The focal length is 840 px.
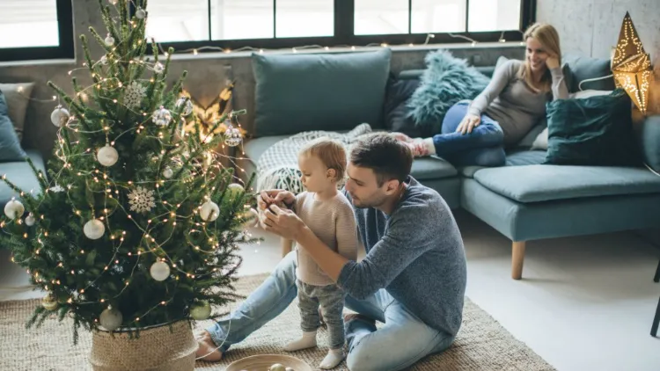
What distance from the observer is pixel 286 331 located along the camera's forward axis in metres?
3.06

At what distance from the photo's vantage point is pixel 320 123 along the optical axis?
4.59 metres

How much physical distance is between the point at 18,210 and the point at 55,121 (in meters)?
0.27

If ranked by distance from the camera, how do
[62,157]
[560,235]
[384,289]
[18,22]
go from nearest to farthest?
[62,157], [384,289], [560,235], [18,22]

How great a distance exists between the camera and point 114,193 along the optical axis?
2.27 metres

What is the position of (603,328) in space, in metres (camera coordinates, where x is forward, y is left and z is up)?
(3.14, -1.03, -0.54)

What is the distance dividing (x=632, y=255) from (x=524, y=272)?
2.04 feet

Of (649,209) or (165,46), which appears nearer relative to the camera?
(649,209)

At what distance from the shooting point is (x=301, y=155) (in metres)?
2.62

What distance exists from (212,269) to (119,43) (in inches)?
27.0

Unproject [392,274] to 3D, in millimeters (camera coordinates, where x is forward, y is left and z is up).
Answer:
(2570, -194, -275)

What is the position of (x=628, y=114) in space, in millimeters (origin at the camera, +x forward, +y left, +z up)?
(3943, -1410, 334)

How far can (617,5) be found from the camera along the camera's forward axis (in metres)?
4.39

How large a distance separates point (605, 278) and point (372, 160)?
1647mm

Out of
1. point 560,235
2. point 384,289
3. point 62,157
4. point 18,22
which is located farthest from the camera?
point 18,22

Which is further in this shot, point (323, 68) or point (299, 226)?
point (323, 68)

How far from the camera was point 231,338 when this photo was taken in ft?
9.27

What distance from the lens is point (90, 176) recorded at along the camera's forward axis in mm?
2246

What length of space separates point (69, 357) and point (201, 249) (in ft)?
2.66

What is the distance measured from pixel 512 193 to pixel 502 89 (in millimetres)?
933

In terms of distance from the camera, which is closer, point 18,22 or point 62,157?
point 62,157

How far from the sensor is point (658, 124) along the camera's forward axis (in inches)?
151

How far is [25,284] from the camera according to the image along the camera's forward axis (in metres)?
3.53
